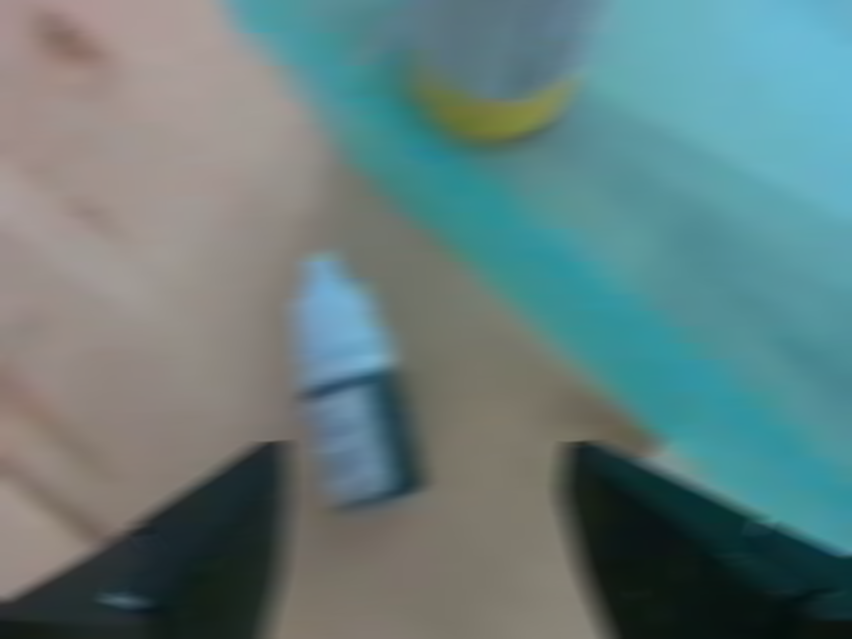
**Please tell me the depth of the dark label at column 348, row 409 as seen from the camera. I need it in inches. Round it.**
about 5 inches

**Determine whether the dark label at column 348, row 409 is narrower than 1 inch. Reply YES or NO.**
YES

